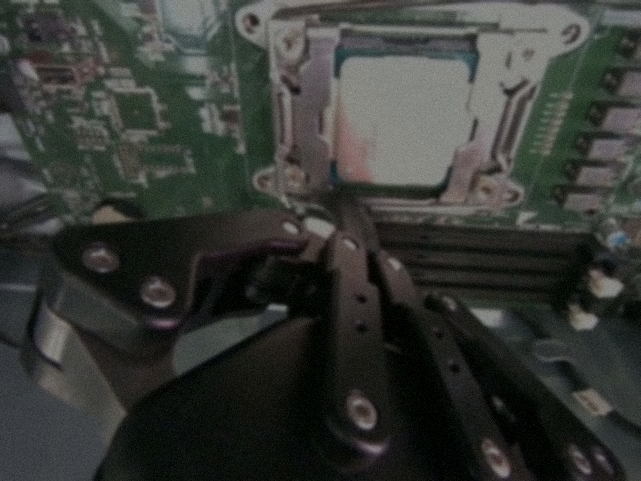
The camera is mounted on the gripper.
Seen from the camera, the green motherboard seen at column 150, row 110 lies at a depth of 143 mm.
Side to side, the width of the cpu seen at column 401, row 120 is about 44 mm.
